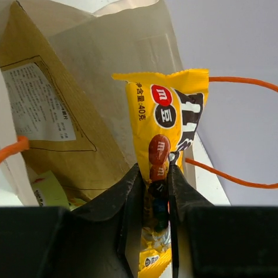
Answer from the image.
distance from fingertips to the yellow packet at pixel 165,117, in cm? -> around 4.4 centimetres
